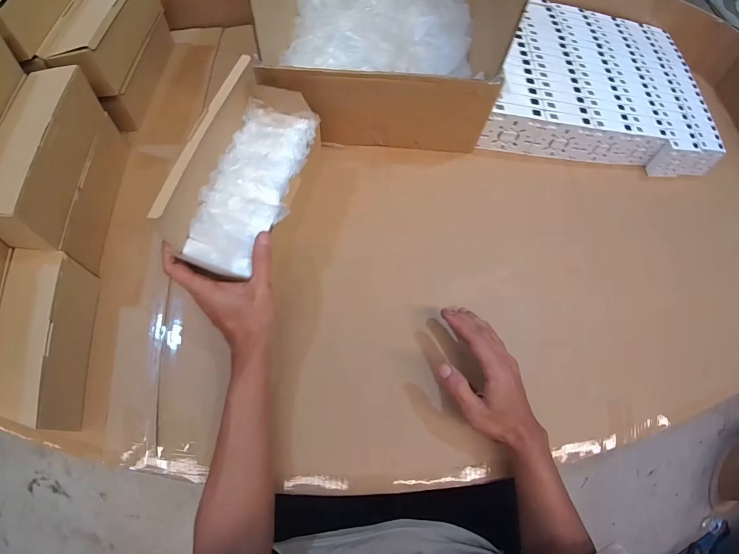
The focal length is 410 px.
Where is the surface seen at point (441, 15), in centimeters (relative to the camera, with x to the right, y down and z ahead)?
(12.2, -40.3, 54.0)

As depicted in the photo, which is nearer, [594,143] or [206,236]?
[206,236]

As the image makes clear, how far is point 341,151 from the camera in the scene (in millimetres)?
544

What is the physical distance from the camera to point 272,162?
431 millimetres

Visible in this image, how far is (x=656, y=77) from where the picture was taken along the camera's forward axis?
0.57 m

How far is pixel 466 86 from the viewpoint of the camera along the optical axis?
1.439 feet

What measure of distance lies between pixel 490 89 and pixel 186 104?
0.46 m

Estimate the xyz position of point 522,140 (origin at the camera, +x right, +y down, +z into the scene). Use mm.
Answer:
(232, -193, 556)

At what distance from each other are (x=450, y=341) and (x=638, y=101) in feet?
1.70

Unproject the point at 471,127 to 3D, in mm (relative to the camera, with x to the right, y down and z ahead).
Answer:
(144, -200, 524)

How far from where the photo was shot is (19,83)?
0.33 m

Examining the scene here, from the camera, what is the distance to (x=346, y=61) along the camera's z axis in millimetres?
504

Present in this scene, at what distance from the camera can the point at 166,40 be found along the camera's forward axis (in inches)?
22.11

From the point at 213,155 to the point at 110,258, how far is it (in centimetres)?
22.6

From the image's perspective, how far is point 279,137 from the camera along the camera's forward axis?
1.455ft

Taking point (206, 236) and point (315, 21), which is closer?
point (206, 236)

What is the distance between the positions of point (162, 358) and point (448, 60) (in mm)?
588

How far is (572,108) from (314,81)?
0.38m

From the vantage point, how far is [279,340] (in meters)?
0.46

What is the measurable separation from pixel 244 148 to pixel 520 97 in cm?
38.5
